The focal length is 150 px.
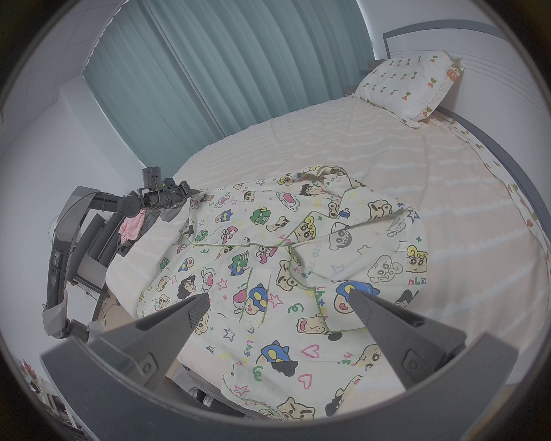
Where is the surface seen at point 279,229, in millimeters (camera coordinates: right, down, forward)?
(9, 16, 292)

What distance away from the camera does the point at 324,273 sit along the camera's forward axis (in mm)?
209

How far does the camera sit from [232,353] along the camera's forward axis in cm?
17.2

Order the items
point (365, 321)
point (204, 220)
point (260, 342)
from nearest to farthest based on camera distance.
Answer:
point (365, 321), point (260, 342), point (204, 220)

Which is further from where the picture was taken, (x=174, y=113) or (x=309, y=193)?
(x=174, y=113)

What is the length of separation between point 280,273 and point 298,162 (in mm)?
337

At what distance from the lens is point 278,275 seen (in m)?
0.22

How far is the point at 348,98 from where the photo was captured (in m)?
0.75

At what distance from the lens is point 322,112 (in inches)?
28.26

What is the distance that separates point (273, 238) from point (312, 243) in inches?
2.97

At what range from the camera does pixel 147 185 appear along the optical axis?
0.32 metres

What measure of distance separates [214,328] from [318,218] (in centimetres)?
26.5

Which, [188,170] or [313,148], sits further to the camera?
[188,170]

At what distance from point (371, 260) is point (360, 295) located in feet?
0.44

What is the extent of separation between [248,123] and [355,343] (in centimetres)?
176.1

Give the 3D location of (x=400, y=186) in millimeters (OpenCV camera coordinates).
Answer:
(251, -69, 239)

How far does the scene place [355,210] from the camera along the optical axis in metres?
0.23

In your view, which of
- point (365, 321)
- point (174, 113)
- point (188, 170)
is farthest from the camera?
point (174, 113)

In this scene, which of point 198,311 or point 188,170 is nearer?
point 198,311

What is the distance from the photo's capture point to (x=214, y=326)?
21.4 centimetres

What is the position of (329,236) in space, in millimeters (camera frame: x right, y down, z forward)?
(92, 27, 241)

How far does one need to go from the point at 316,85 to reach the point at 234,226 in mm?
1491

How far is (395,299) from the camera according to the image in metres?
0.13
